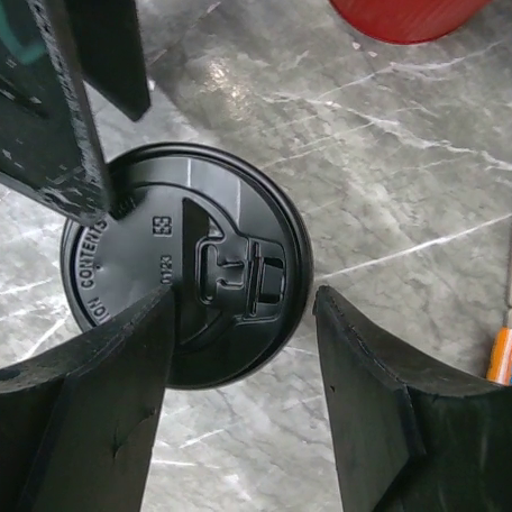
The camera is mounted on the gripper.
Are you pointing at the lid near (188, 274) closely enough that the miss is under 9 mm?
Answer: No
